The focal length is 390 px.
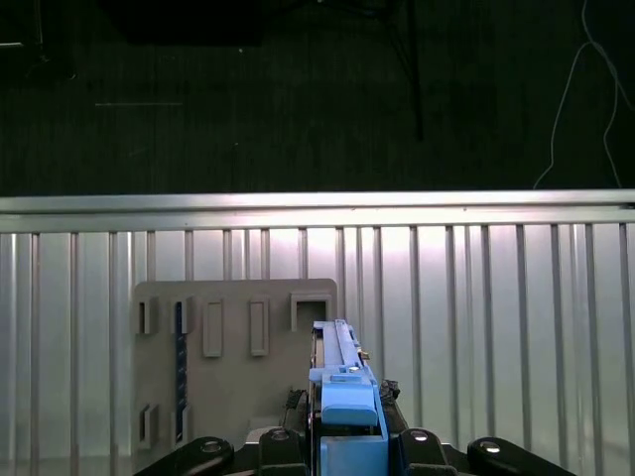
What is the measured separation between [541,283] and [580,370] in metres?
0.106

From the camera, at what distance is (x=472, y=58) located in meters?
1.266

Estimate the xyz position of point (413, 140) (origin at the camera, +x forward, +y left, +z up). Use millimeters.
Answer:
(1247, -308, 328)

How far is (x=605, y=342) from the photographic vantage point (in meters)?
0.430

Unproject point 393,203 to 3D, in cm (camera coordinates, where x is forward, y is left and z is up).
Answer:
(42.3, -8.3, 4.3)

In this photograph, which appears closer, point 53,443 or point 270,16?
point 53,443

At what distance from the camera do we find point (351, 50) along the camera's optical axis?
1244 mm

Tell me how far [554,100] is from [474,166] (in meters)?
0.352

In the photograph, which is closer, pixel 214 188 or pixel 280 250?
pixel 280 250

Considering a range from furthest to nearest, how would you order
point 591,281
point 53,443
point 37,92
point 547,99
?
point 547,99
point 37,92
point 591,281
point 53,443

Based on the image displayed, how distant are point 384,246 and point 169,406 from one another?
0.276m

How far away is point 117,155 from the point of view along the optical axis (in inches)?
47.57

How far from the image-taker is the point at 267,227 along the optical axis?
416mm

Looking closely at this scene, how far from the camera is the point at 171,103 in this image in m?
1.216

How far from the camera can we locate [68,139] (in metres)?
1.201

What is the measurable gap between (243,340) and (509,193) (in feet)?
1.065

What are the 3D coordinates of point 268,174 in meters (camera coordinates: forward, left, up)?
(1.225, 0.149, 0.216)

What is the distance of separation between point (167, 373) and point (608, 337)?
1.565 ft

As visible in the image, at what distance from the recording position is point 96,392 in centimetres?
40.0

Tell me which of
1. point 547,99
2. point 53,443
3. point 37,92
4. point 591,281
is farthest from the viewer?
point 547,99

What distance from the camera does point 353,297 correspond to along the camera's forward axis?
1.372ft

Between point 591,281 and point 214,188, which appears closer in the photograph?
point 591,281

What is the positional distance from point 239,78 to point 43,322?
1.022m
